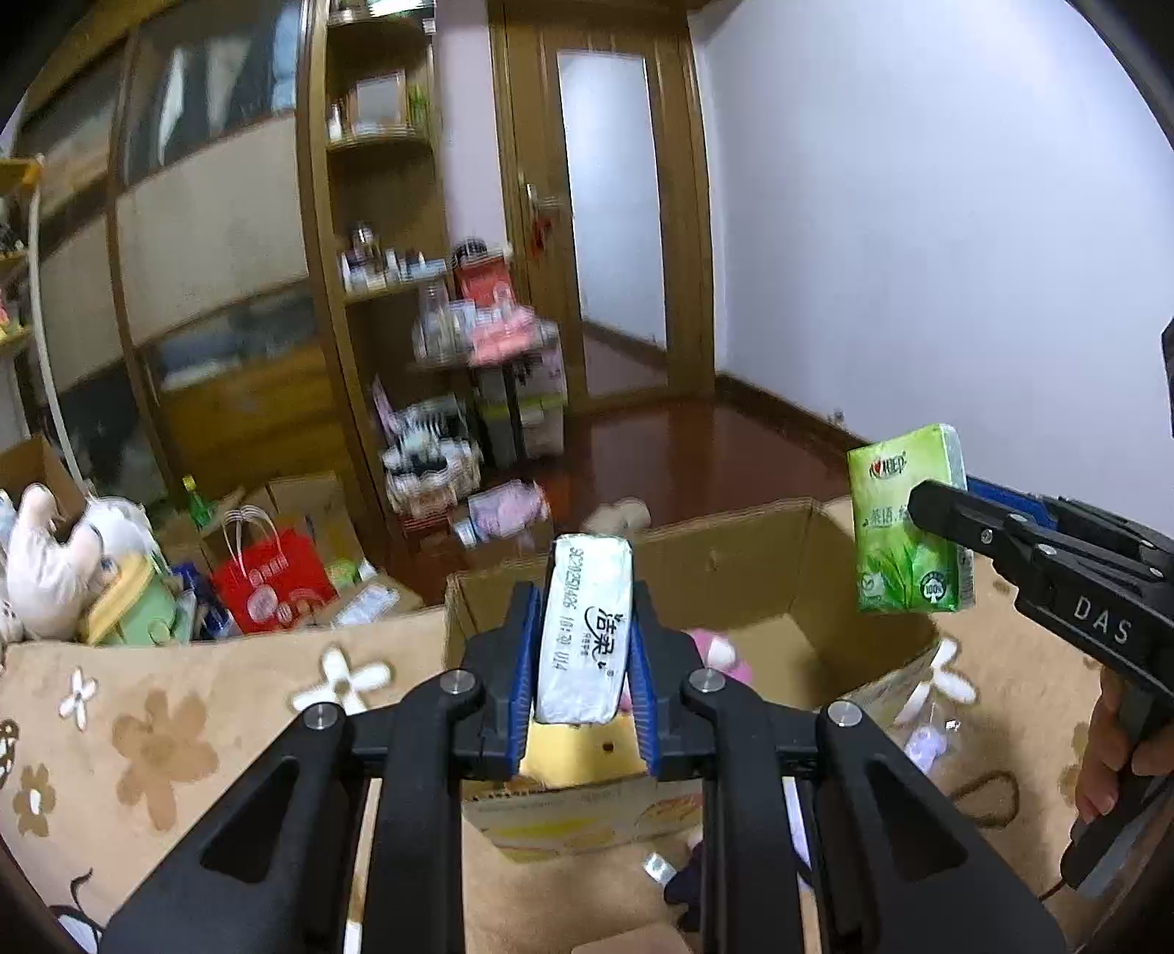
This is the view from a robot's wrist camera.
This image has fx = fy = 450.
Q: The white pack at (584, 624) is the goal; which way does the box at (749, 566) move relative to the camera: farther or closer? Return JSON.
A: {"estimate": "closer"}
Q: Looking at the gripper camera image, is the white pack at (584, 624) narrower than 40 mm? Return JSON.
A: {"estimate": true}
